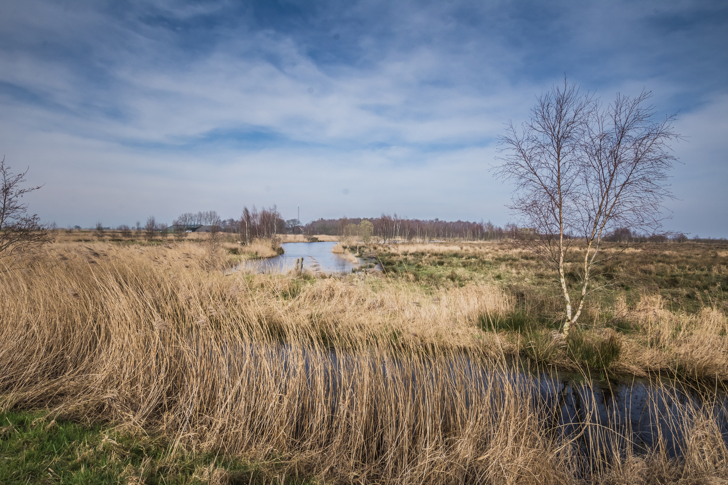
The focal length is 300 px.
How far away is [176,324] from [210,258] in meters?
7.44

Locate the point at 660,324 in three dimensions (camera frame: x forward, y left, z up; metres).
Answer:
(7.16, -7.11, -1.96)

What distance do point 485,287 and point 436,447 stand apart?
8184 mm

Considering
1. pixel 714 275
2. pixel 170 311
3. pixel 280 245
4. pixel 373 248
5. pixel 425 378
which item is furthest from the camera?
pixel 280 245

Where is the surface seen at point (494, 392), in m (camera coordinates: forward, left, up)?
(4.26, -1.86, -2.14)

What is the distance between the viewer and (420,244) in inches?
1764

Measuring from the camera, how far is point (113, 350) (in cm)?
473

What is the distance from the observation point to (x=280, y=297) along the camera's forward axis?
19.2 feet

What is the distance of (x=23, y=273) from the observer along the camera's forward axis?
6.99m

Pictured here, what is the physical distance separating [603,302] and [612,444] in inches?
364

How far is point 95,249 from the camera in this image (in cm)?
930

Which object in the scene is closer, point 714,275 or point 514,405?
point 514,405

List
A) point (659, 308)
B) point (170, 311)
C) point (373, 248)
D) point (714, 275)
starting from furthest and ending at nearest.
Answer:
point (714, 275) → point (659, 308) → point (373, 248) → point (170, 311)

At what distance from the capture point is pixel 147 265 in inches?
336

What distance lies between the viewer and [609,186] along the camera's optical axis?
641 centimetres

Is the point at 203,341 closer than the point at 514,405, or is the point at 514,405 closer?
the point at 514,405

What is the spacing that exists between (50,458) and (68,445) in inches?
7.8

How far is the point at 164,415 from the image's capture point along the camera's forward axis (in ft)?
12.2

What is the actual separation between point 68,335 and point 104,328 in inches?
34.0

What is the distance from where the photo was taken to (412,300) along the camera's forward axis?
793cm

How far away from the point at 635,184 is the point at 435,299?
4.88 metres

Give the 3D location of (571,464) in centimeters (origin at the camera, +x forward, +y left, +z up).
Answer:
(355, -247, -264)

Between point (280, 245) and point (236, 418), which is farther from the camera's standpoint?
point (280, 245)
